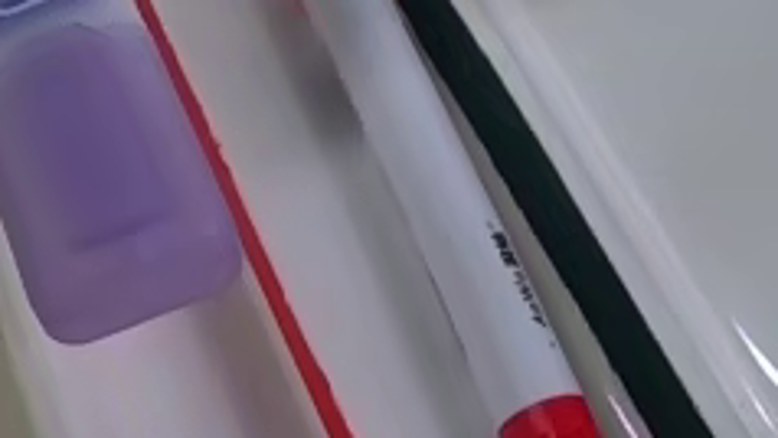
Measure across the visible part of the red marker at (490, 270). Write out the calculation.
Physical size ≈ 1.2 cm
Endpoints: (443, 293), (518, 258)
Apparent size = √((518 - 443)² + (293 - 258)²) = 83 px
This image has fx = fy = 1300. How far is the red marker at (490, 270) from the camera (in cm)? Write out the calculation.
Depth = focal length × physical size / apparent size = 1300 × 1.2 / 83 = 18.8 cm
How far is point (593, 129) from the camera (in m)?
0.203
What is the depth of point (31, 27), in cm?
15.6
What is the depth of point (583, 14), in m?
0.206
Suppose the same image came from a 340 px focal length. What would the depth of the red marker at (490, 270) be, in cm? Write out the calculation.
Depth = focal length × physical size / apparent size = 340 × 1.2 / 83 = 4.9 cm
